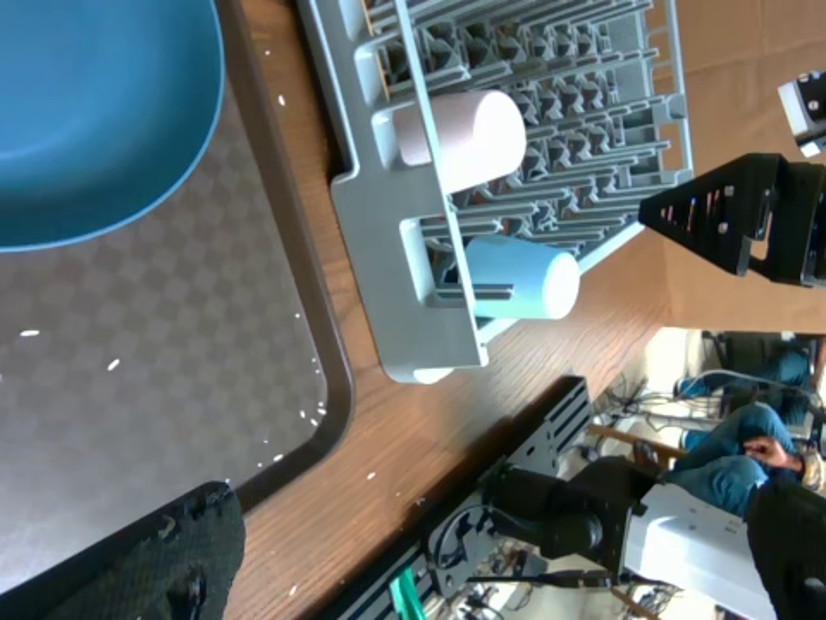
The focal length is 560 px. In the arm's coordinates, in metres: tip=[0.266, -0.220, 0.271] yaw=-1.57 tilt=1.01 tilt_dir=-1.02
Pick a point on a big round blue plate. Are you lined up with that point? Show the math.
Big round blue plate: at (80, 80)
Where the gripper would land if lowered straight down: (13, 379)
Error right in the image ≈ 0.024 m
Error up in the image ≈ 0.147 m
Image right, in the arm's axes = (cos(yaw), sin(yaw)) = (cos(-1.57), sin(-1.57)) = (0.001, -1.000)
Image up, in the arm's axes = (-sin(yaw), cos(yaw)) = (1.000, 0.001)
Move = error right * image right + error up * image up = 0.024 * (0.001, -1.000) + 0.147 * (1.000, 0.001) = (0.147, -0.024) m
Goal = tip + move = (0.266, -0.220) + (0.147, -0.024) = (0.413, -0.244) m
Distance to move = sqrt(0.147^2 + (-0.024)^2) = 0.149 m
Lined up (within 0.02 m)? 0.149 >= 0.02, so no
